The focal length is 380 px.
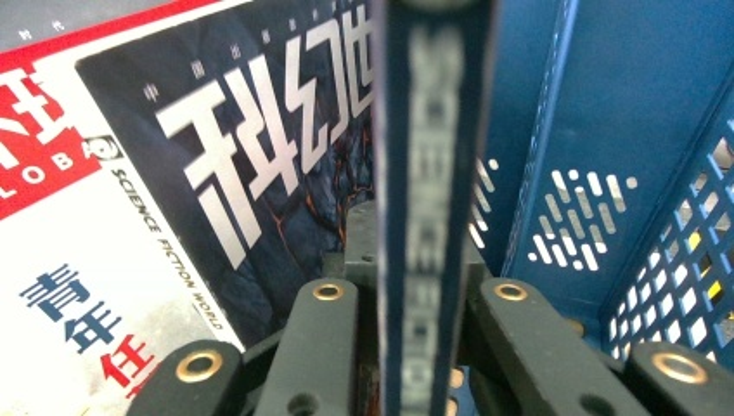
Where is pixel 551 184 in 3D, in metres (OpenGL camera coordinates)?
(0.124, 0.016, -0.250)

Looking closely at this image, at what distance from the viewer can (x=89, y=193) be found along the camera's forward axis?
15.1cm

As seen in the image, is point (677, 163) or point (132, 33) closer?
point (132, 33)

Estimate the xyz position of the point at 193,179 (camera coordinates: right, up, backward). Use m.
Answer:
(-0.036, 0.006, -0.078)

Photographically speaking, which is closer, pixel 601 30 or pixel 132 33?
pixel 132 33

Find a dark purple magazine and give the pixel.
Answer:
[424,174]

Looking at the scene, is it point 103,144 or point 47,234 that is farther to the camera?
point 47,234

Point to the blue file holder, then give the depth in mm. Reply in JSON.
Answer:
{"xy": [606, 130], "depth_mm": 217}

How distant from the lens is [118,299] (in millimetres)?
157

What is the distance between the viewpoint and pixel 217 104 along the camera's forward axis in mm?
83

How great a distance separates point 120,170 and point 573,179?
250 mm

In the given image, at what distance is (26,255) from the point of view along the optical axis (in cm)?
13.7

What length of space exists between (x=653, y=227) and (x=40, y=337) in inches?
12.48

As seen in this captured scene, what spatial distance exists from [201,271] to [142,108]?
1.37 inches

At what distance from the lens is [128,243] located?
160 mm

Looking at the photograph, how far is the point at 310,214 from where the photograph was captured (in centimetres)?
12.9

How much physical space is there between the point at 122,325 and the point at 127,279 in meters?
0.019

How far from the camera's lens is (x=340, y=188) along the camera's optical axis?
15.0 centimetres

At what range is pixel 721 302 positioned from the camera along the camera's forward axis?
0.513 feet
